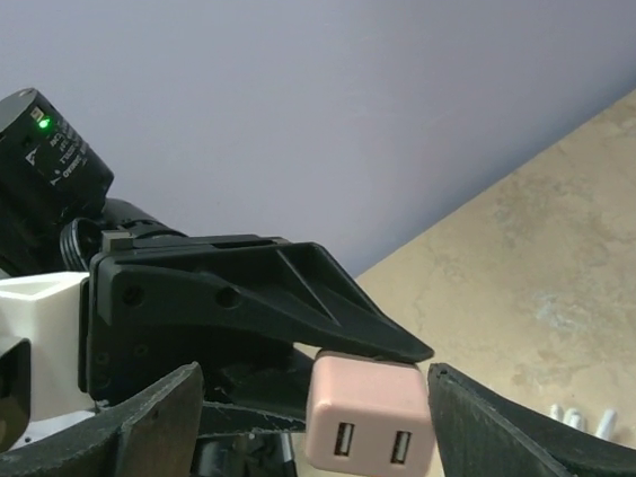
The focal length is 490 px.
Measure the gap from the fingertips to the plug near [371, 438].
(1) 0.031 metres
(2) 0.056 metres
(1) 0.031 metres

